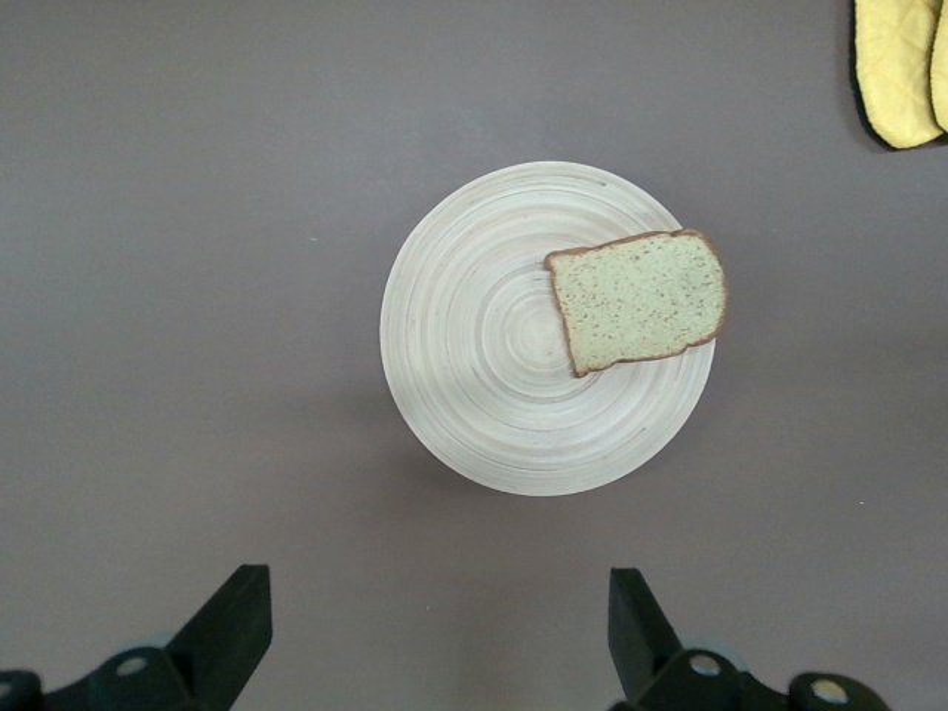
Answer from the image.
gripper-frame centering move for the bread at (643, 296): Right: 15 cm and up: 9 cm
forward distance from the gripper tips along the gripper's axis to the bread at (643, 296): 34 cm
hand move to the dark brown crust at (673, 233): Right: 17 cm, up: 14 cm and forward: 32 cm
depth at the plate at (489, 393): 54 cm
